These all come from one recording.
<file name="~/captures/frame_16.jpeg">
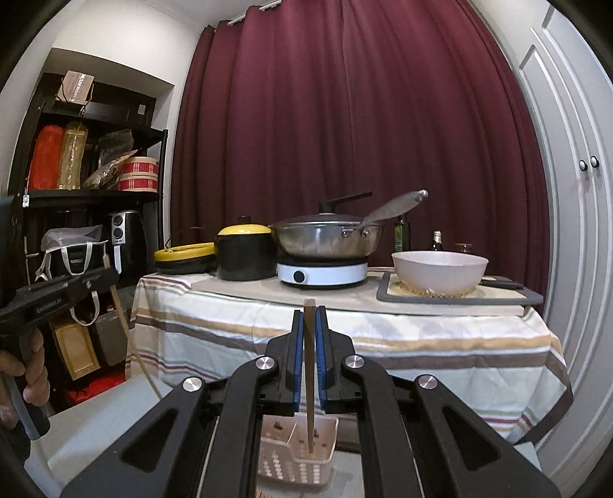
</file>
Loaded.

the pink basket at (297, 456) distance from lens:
23 centimeters.
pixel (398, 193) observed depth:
83 centimeters.
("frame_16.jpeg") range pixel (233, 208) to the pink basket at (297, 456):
105 centimeters.
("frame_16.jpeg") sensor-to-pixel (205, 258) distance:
79 centimeters.
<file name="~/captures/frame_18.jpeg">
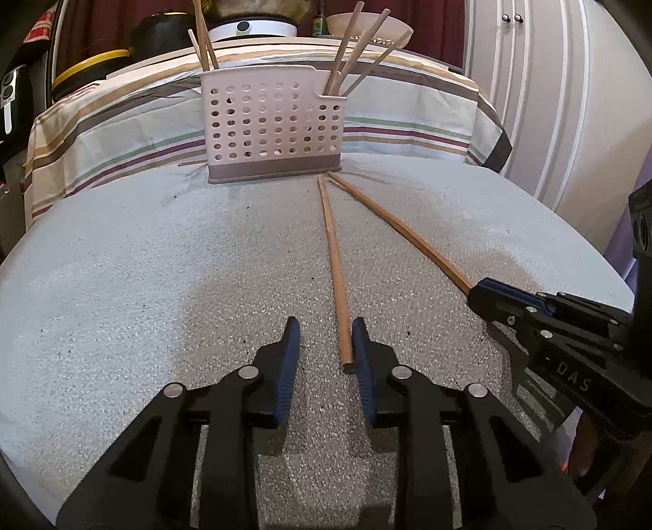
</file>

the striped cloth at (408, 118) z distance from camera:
48 centimeters.
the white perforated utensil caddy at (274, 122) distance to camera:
27 centimeters.
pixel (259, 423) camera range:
6 centimeters.
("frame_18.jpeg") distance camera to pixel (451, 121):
48 centimeters.
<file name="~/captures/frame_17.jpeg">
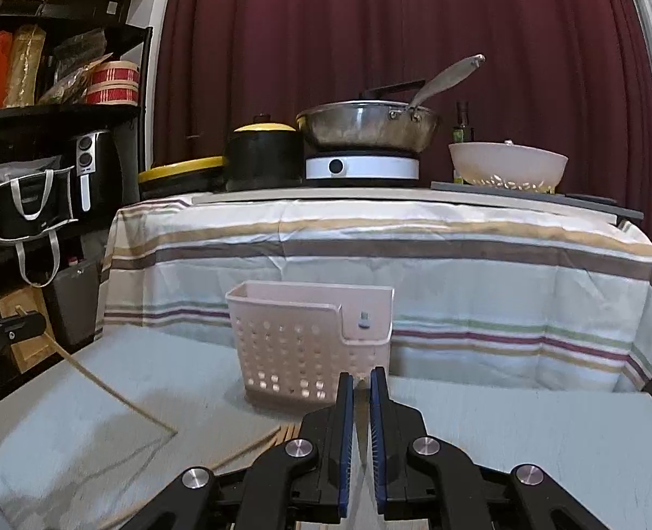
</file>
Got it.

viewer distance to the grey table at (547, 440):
28 centimeters.
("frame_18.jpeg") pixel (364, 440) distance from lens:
9 centimeters.
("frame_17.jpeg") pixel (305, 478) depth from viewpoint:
7 centimeters.
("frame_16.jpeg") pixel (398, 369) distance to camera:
37 centimeters.
